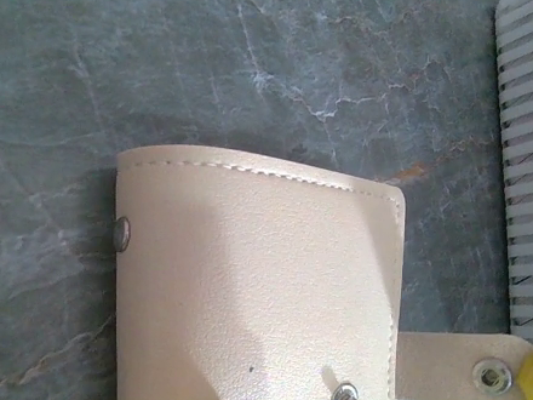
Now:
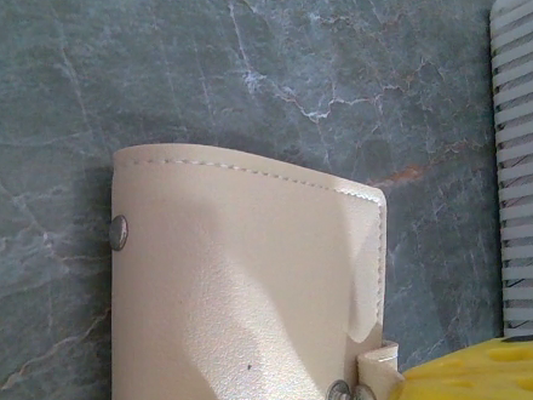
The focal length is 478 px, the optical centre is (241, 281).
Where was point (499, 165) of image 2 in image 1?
[505, 162]
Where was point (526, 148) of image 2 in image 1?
[532, 145]
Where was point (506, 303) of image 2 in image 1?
[513, 300]
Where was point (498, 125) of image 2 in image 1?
[504, 123]
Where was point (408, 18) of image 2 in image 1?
[414, 17]
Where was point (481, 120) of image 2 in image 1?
[487, 118]
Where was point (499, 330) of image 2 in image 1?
[506, 327]
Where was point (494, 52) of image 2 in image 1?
[500, 50]
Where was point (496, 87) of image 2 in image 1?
[501, 85]
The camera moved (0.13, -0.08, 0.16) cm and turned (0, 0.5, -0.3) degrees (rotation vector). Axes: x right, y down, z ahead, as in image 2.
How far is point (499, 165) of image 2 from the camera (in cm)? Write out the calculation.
Same point in image 1: (505, 162)
Lens distortion: small
With the camera's turn undone = (505, 162) rotated by (0, -0.5, 0.3) degrees = (500, 164)
Shift in x = 500 − 499 = 1 px, too small to triangulate
Estimated depth ≈ 23.3 cm
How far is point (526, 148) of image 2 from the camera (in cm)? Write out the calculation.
Same point in image 1: (532, 145)
Lens distortion: small
With the camera's turn undone = (532, 145) rotated by (0, -0.5, 0.3) degrees = (527, 147)
Shift in x = 527 − 526 = 1 px, too small to triangulate
Estimated depth ≈ 22.1 cm
